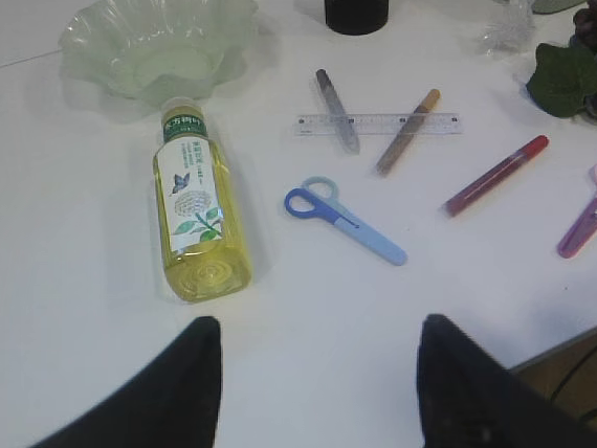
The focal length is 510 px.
measured depth of the bottle at 196,210 ... 15.3 inches
depth reading for point 492,265 ... 16.1 inches
point 399,56 rearward offset from point 481,325 ... 8.4 inches
dist the bottle at 196,210 to point 399,56 ... 13.3 inches
point 356,57 farther than point 361,221 by ... 6.2 inches
depth at point 291,440 ... 13.5 inches
